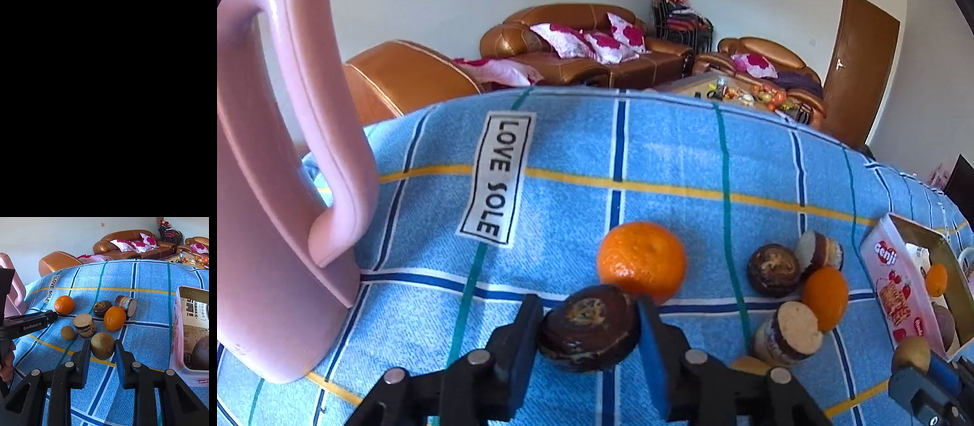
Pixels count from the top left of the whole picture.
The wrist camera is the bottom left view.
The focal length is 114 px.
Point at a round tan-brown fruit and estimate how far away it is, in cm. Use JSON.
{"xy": [103, 348], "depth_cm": 10.6}
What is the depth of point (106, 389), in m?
0.11
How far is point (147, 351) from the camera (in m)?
0.14
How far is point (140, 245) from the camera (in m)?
1.95
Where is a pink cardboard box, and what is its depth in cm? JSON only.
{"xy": [176, 334], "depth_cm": 11.8}
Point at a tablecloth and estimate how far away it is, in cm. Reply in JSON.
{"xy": [146, 334], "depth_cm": 16.4}
